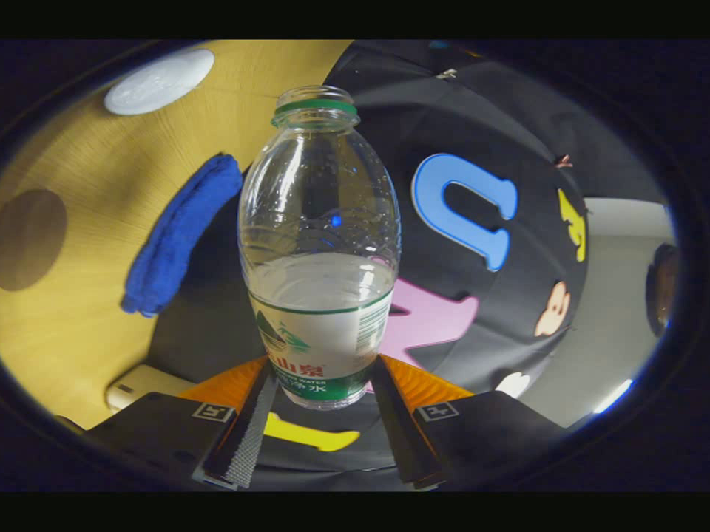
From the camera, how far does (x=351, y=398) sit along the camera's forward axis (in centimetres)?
11.9

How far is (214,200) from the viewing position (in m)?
0.351

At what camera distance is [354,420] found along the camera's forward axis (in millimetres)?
504

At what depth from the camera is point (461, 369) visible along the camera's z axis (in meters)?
0.552

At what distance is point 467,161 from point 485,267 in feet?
0.973

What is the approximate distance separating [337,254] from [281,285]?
0.022 m

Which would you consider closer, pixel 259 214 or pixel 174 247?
pixel 259 214

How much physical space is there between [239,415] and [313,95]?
0.149 meters

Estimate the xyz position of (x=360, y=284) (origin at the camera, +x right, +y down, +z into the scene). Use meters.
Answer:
(0.002, 0.007, 0.081)

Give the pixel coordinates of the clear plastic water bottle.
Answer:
(319, 244)

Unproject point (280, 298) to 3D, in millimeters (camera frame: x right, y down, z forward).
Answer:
(-25, 13, 78)

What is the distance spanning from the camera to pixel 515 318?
0.569m

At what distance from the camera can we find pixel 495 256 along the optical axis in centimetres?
54.0

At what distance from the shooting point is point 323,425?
496 mm

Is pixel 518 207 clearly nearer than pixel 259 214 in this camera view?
No

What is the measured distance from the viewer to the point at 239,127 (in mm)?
318

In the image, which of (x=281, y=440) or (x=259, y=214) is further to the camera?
(x=281, y=440)

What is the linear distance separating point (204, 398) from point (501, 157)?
2.292ft
